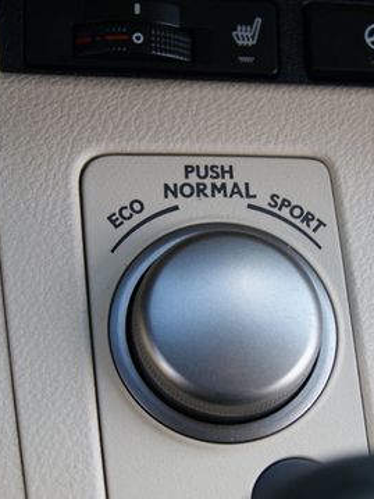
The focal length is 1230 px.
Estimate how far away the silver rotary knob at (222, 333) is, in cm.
24.2
